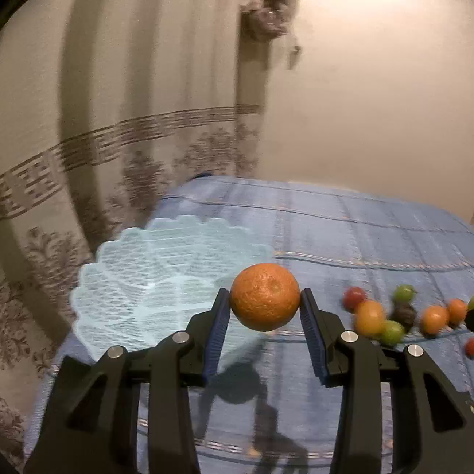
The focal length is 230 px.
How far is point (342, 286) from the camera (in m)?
0.281
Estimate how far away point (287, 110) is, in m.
0.982
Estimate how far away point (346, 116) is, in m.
0.939
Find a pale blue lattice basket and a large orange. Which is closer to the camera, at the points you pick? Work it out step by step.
Pale blue lattice basket: at (161, 274), depth ≈ 26.5 cm
Large orange: at (264, 298), depth ≈ 10.5 cm
Depths: 10.5 < 26.5
Closer to the camera: large orange
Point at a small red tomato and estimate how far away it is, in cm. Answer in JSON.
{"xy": [353, 296], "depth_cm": 24.4}
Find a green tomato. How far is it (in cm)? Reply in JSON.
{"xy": [394, 331], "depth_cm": 19.9}
